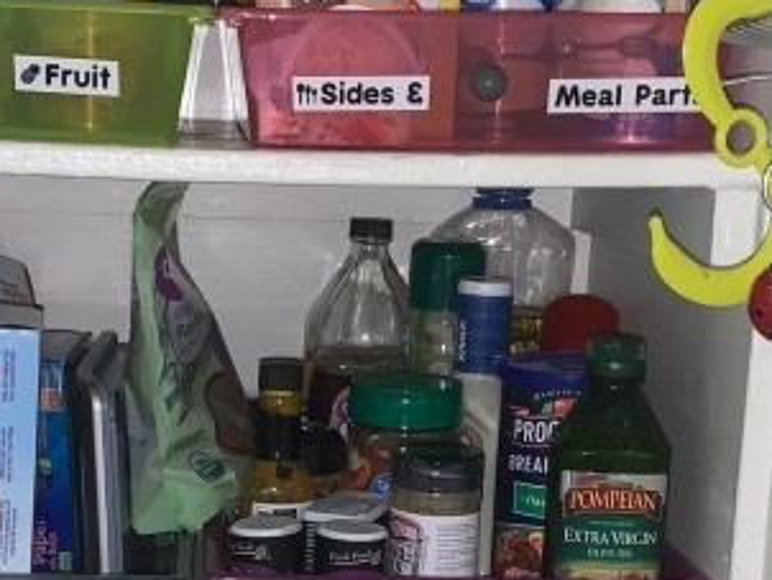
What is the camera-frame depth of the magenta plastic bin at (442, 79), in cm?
98.7
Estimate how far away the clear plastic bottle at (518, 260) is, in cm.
137.6
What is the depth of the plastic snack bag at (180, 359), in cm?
110.6
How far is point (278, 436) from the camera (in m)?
1.103
